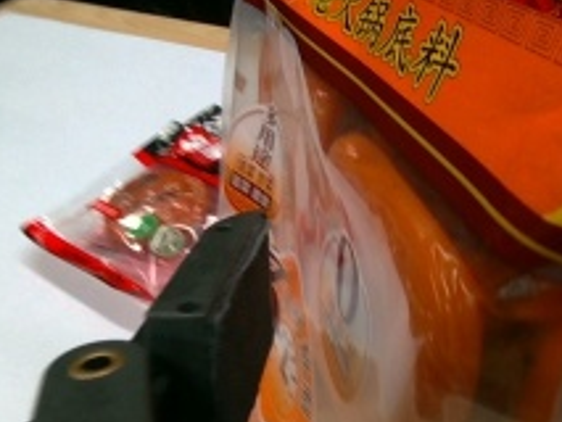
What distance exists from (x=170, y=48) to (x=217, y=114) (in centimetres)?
17.2

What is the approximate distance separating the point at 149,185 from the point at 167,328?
294 mm

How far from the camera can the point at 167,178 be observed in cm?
36.3

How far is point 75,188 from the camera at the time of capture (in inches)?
16.11

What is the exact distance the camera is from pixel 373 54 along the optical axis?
104 millimetres

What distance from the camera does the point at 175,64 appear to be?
1.724 ft

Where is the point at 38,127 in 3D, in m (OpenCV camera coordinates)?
(-0.187, -0.065, 0.480)

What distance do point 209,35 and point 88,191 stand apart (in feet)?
0.813

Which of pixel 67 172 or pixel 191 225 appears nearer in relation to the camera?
pixel 191 225

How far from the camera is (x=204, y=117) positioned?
413 mm

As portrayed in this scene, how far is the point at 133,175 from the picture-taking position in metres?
0.407

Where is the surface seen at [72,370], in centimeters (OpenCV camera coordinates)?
(-2.4, 1.8, 7.0)

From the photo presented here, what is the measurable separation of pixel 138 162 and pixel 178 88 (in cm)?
10.0

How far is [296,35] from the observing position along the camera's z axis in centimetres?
13.2

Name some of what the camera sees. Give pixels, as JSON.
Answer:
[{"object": "bag", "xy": [544, 93]}]

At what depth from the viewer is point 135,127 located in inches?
17.89

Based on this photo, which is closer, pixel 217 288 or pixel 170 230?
pixel 217 288

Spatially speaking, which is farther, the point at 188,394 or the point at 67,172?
the point at 67,172
